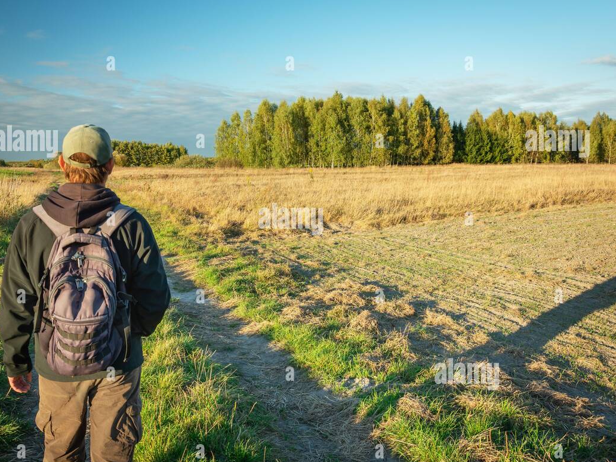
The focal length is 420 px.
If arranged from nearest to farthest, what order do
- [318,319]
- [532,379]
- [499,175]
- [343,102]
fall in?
[532,379], [318,319], [499,175], [343,102]

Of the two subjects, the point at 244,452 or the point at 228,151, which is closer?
the point at 244,452

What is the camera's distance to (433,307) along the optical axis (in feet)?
23.2

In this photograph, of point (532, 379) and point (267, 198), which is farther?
point (267, 198)

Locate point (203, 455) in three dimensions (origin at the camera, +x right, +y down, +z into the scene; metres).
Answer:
(-0.78, 1.67, 3.05)

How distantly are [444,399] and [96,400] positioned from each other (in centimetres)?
315

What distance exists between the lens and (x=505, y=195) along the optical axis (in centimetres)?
1951

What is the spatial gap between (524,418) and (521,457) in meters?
0.58

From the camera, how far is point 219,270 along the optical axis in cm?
886

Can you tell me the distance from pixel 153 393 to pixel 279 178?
31182mm

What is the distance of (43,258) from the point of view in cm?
210

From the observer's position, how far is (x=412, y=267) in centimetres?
959

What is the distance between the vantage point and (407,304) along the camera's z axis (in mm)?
7058

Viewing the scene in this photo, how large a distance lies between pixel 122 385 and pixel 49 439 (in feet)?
1.61

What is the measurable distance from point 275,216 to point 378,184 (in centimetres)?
1142

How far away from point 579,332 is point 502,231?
776 cm

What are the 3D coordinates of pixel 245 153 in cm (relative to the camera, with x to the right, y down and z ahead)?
(-895, -1097, 5964)

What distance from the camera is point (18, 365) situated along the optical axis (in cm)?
224

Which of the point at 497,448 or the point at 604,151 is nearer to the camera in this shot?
the point at 497,448

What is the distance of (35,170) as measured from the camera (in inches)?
2163

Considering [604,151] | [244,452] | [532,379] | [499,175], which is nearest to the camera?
[244,452]

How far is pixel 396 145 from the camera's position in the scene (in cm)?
6029

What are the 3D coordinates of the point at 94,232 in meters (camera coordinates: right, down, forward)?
(-1.07, 0.01, 2.07)
